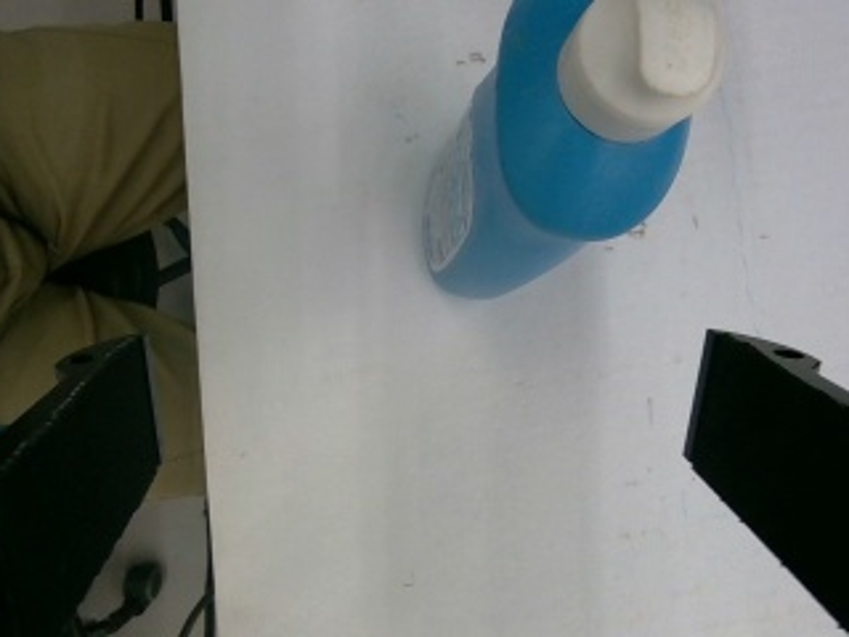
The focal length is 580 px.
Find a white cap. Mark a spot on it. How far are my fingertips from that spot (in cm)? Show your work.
Where the fingertips would meet: pixel (405, 362), depth ~ 11.2 cm
White cap: pixel (640, 70), depth ~ 11.4 cm
Ahead = object depth - fingertip depth = 11.4 - 11.2 = 0.2 cm
Right of the fingertips ~ 4.7 cm
Down from the fingertips ~ -5.8 cm
Total distance = sqrt(ahead**2 + right**2 + down**2) = sqrt(0.2**2 + 4.7**2 + (-5.8)**2) = 7.5 cm
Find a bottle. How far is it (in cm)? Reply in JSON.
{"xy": [561, 157], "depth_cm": 14.2}
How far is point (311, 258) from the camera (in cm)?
30.4
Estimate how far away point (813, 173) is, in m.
0.314
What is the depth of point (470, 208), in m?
0.197
